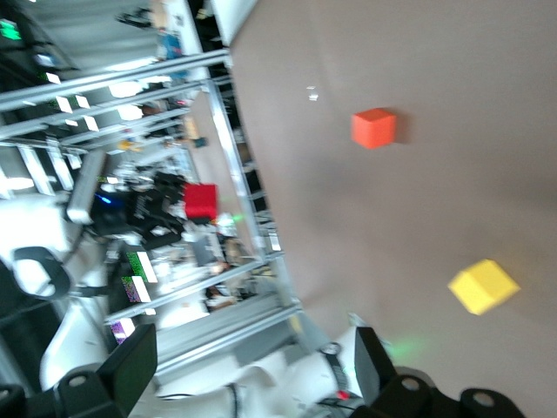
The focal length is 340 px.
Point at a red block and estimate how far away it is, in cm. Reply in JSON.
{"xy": [197, 200], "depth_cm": 45.0}
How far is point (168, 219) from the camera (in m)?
0.44
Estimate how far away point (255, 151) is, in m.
1.42
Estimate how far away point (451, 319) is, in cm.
59.7
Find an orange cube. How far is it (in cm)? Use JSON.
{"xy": [372, 125], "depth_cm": 54.0}
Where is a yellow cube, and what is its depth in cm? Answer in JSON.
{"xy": [482, 286], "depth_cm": 44.7}
